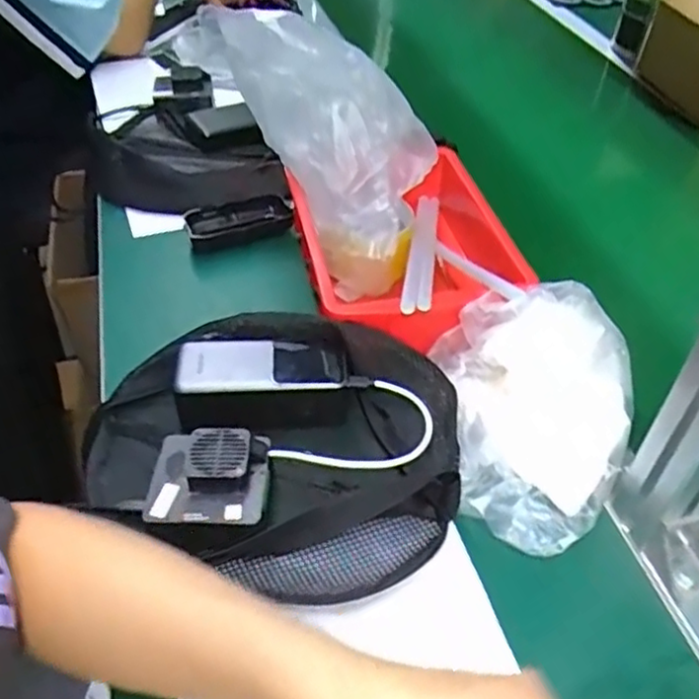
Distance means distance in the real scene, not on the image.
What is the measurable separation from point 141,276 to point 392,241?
270 millimetres

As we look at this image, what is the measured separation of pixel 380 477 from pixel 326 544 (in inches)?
2.26

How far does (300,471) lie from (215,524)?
0.220 ft

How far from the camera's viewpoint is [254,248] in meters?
0.71

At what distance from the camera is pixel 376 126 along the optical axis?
57.2cm

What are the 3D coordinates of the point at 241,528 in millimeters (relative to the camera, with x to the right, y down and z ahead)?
(-70, 117, 448)

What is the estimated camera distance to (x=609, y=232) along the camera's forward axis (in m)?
1.11

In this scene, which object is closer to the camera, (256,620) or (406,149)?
(256,620)

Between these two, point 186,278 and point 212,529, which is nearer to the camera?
point 212,529

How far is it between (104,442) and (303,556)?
0.19 m

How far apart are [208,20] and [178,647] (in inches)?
31.90

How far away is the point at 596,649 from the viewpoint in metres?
0.43

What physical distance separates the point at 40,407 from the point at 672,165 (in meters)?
1.27

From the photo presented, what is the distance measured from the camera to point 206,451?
473 millimetres

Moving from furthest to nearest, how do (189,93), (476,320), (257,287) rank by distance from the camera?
1. (189,93)
2. (257,287)
3. (476,320)

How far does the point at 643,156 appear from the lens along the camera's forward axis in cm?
103.9

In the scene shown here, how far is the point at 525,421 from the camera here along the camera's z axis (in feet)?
1.87

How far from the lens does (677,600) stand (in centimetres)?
44.2

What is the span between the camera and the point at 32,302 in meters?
1.24

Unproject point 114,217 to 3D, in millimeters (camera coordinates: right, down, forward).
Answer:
(-255, -143, 744)

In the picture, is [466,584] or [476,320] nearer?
[466,584]

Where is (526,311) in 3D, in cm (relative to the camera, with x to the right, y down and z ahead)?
(13.4, -2.9, 52.0)

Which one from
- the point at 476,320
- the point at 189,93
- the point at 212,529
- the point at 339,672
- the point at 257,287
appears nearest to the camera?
the point at 339,672
